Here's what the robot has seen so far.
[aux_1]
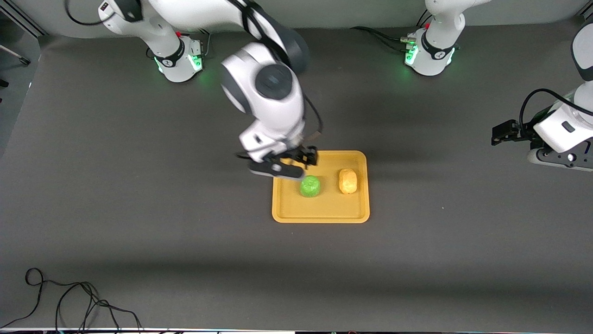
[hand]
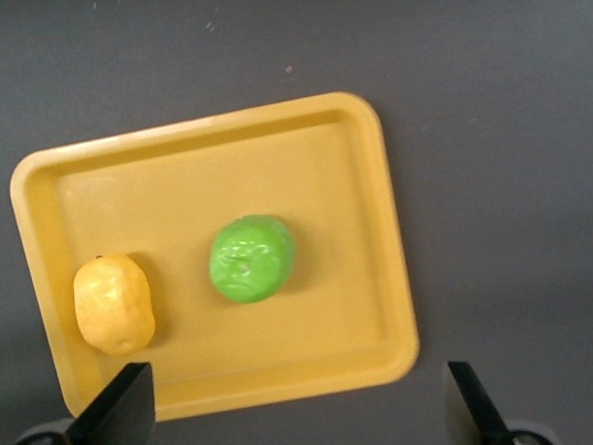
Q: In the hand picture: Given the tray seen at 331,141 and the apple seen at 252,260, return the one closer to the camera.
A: The apple is closest.
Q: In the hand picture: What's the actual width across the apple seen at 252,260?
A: About 6.8 cm, judging by the image.
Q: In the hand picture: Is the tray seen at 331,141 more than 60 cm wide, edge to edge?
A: No
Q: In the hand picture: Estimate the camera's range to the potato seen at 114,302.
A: I'd say 39.9 cm.
